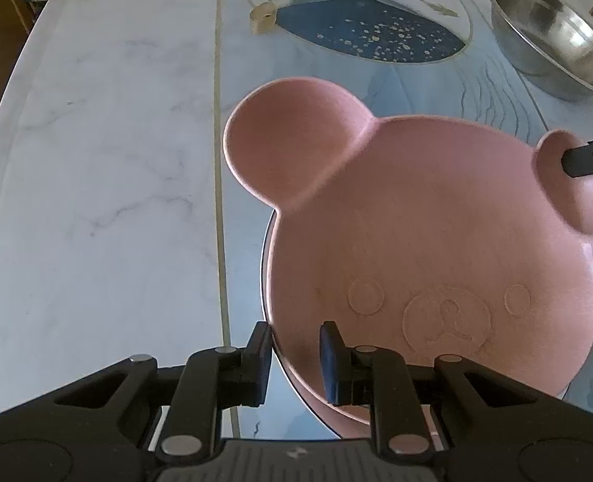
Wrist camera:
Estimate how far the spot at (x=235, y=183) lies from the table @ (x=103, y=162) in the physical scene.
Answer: About 9.4 centimetres, straight-line.
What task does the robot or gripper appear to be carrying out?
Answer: It seems to be gripping or handling the pink bear-shaped dish by its edge.
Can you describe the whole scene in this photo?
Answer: A black gripper reaches over a pale, marble-patterned surface with a gold line and a blue decorated area. Below it is a pink, bear-shaped dish with round ears and a raised face. Part of a shiny metal bowl shows in the top right corner.
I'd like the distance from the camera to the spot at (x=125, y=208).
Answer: About 22.7 centimetres.
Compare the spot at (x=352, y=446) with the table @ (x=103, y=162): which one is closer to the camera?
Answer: That would be the spot at (x=352, y=446).
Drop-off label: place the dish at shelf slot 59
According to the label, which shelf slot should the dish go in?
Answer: Slot 59
